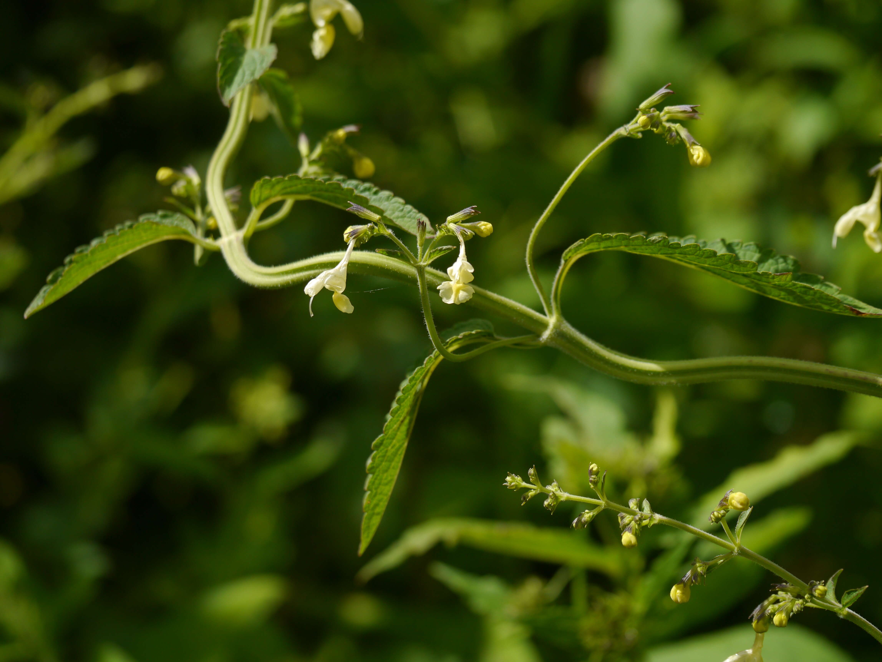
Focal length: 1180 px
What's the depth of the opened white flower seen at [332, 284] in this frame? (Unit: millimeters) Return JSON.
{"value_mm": 213}
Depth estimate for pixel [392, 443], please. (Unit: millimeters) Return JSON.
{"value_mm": 231}
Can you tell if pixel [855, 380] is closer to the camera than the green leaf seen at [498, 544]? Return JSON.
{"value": true}
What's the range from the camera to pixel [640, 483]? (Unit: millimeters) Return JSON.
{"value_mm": 315}
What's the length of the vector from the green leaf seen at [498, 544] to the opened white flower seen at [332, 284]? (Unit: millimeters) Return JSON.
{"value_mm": 127}
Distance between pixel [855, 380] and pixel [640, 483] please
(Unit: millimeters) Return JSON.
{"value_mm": 109}
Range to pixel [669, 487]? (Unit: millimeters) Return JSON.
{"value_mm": 327}
